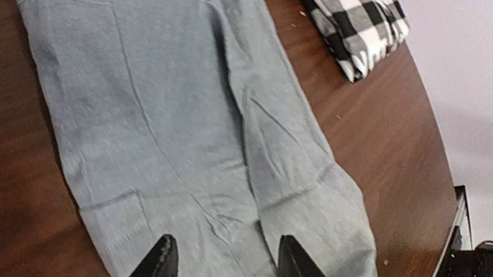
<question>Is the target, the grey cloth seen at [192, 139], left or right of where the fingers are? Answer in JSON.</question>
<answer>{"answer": "left"}</answer>
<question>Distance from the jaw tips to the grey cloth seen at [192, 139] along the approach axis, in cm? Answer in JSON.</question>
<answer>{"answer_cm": 11}</answer>
